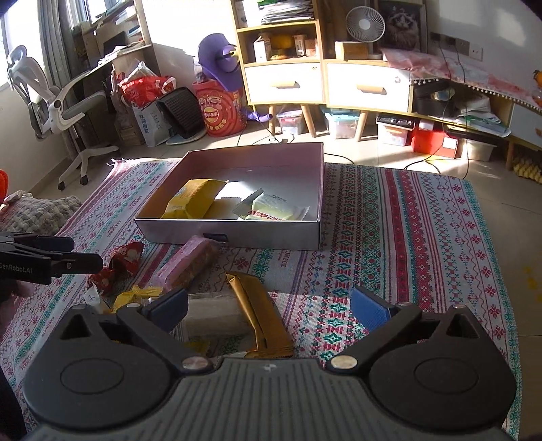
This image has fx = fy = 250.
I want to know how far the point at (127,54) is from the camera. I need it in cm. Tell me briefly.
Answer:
About 117.4 cm.
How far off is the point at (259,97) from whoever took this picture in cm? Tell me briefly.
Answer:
Looks like 112.9 cm.
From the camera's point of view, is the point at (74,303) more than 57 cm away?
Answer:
No.
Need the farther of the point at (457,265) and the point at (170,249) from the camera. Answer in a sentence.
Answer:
The point at (170,249) is further.
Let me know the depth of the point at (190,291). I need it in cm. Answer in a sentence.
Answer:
I'd estimate 27.5 cm.
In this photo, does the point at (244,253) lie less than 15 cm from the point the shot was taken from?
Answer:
No.
